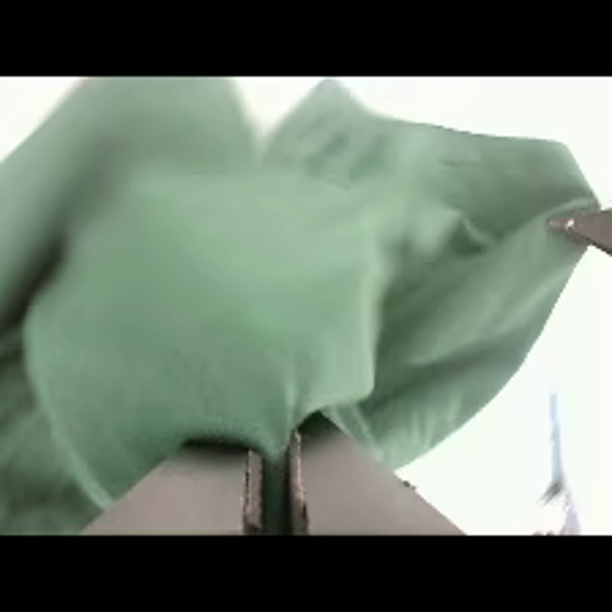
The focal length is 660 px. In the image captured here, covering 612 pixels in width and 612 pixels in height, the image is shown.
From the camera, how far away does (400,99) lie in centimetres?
46.6

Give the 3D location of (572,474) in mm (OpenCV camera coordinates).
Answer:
(325, 178, 742)

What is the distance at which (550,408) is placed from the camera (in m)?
0.703

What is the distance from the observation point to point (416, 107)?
480mm

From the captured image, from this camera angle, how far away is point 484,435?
23.97 inches

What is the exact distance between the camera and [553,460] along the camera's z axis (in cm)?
71.0

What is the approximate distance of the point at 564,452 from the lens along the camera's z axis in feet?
2.382

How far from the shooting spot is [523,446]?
0.663 m

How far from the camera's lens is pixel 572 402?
73.7cm

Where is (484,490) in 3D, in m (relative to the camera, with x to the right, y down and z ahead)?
(0.187, 0.163, 0.613)

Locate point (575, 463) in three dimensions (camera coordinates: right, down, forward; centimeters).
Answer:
(32.9, 16.7, 74.5)

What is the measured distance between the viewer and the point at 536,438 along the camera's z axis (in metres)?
0.683
